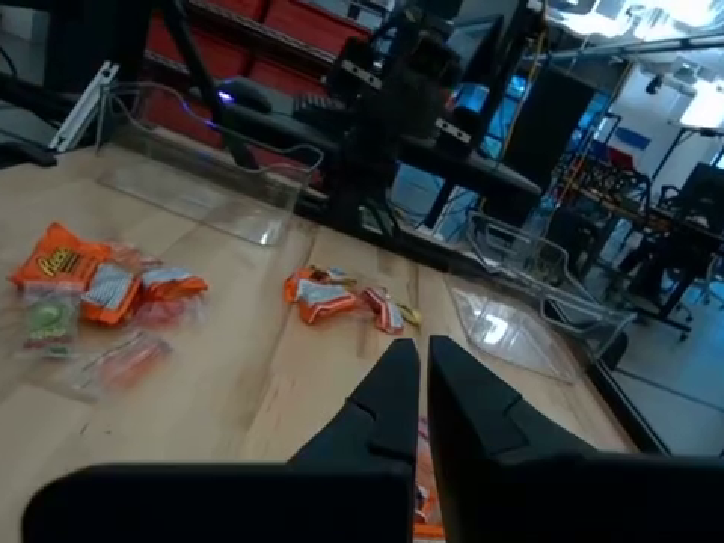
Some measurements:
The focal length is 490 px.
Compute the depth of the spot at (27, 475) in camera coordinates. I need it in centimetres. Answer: About 23.7 centimetres from the camera.
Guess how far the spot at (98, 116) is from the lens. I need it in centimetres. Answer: It's 66.3 centimetres away.
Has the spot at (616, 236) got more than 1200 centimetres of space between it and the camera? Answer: no
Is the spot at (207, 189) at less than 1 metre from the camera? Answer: yes
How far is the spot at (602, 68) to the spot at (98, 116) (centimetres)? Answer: roughly 580.2 centimetres
